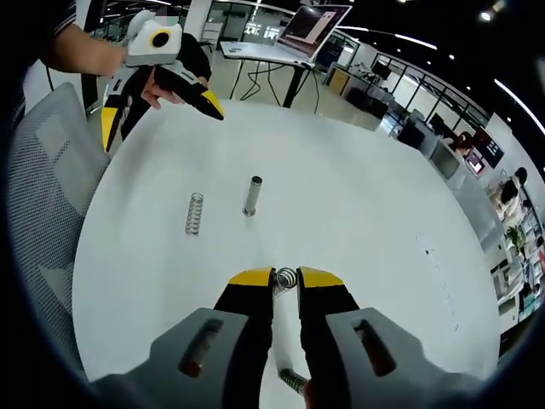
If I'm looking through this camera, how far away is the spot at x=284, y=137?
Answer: approximately 42 cm
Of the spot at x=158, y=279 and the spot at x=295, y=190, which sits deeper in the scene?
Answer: the spot at x=295, y=190
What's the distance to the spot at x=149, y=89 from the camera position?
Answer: approximately 18 cm
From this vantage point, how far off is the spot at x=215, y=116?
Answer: approximately 21 cm
